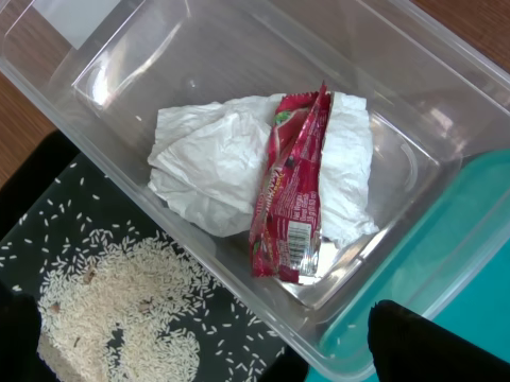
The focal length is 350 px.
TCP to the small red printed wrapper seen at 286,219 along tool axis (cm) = 13.7
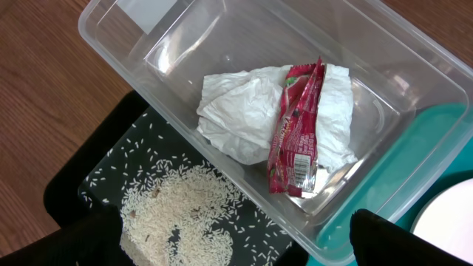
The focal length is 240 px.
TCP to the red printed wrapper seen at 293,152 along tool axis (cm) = 13.6
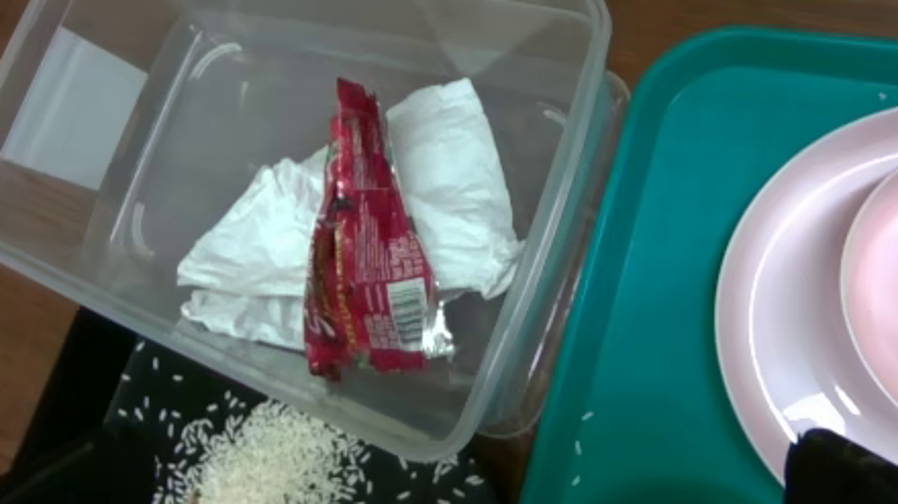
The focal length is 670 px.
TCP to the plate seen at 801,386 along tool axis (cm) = 14.6
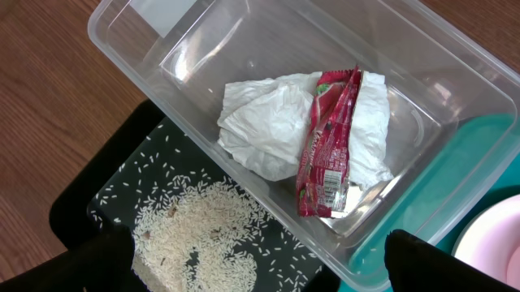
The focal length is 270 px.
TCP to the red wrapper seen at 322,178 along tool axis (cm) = 13.1
